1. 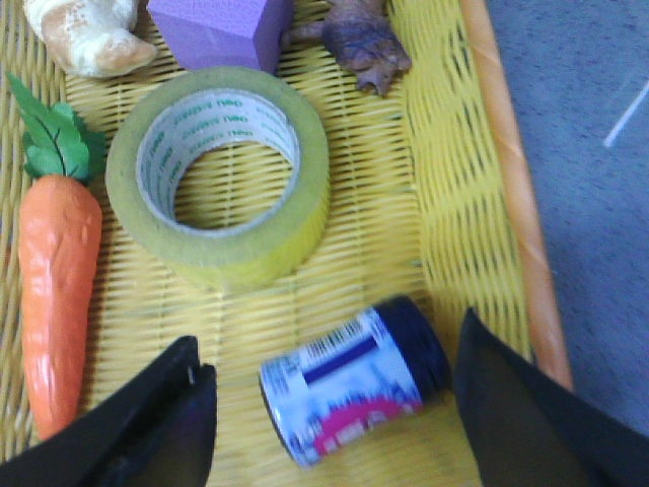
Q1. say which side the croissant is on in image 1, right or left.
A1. left

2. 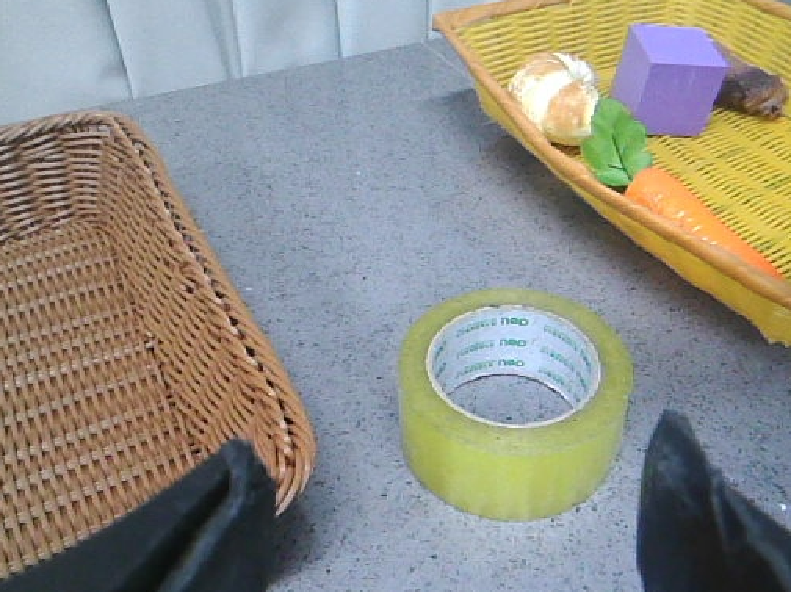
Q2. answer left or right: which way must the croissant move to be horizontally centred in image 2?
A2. left

